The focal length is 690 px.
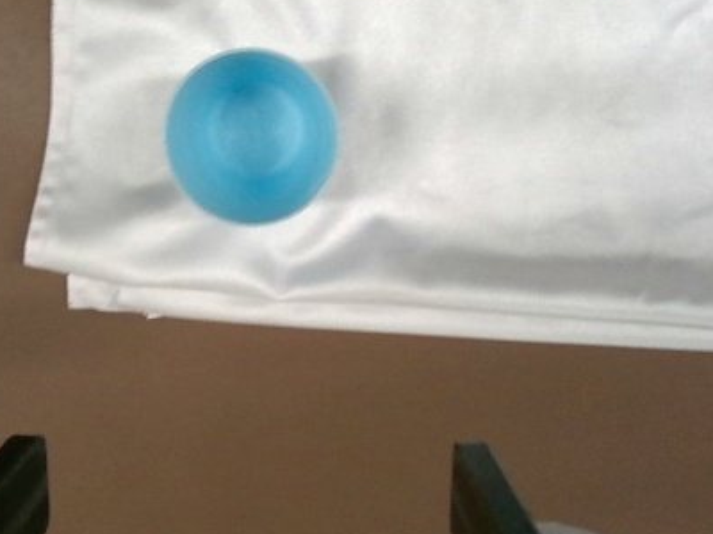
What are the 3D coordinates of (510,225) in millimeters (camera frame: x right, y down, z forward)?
(85, -24, 394)

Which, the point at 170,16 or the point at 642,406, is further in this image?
the point at 642,406

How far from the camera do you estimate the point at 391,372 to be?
414mm

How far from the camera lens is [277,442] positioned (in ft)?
1.369

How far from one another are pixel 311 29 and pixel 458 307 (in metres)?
0.174

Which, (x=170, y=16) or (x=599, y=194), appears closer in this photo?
(x=170, y=16)

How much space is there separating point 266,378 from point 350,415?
55 mm

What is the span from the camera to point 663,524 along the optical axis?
0.458 metres

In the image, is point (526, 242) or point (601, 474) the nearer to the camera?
point (526, 242)

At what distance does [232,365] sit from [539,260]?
185mm

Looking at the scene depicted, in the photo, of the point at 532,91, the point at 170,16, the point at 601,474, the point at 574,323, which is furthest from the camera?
the point at 601,474

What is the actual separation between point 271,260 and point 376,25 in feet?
0.457

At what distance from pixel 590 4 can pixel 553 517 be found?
11.98 inches

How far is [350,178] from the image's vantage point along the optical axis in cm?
37.9

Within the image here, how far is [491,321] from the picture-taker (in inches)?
16.01

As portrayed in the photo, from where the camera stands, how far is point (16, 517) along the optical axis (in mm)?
135

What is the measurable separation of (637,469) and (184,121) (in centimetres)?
34.4

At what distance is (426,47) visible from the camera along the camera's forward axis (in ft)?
1.207

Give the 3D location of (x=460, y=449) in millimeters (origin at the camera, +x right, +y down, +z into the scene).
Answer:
(21, 37, 147)

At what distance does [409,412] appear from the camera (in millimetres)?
421

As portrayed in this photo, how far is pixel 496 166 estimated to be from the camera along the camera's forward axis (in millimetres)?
387

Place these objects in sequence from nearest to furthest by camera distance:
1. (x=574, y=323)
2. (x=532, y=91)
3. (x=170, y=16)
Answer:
(x=170, y=16)
(x=532, y=91)
(x=574, y=323)

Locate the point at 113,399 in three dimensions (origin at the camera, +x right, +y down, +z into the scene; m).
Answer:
(-0.143, 0.078, 0.400)
